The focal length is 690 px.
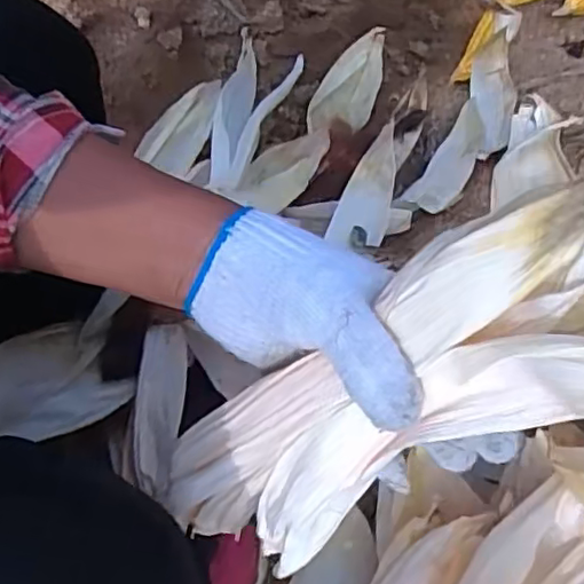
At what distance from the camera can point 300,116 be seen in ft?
2.883

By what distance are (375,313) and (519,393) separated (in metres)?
0.067

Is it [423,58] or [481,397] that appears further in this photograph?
[423,58]

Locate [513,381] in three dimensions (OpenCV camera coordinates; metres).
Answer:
(0.089, 0.036, 0.275)

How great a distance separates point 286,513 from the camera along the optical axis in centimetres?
32.2

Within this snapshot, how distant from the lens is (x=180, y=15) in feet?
2.693

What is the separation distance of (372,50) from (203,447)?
26.62 inches

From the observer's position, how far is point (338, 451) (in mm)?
306

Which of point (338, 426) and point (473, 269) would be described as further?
point (338, 426)

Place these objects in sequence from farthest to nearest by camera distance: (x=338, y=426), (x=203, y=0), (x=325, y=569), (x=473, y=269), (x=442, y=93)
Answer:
(x=442, y=93) > (x=203, y=0) > (x=325, y=569) > (x=338, y=426) > (x=473, y=269)

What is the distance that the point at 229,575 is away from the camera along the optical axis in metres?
0.564

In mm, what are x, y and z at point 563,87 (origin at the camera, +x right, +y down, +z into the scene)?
(353, -265, 858)

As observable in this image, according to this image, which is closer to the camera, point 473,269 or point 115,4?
point 473,269

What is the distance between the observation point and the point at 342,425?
0.303 m

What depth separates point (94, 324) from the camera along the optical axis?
70.3 centimetres

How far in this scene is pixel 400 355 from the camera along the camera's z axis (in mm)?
284

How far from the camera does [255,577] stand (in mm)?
565

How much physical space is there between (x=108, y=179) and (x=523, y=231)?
19.0cm

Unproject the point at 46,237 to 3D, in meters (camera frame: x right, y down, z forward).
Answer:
(-0.113, -0.026, 0.329)

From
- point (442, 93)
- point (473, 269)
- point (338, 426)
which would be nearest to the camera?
point (473, 269)

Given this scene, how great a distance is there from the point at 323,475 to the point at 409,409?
0.199 ft

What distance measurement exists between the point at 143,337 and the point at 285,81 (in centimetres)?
37.8

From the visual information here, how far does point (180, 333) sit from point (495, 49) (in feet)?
1.827
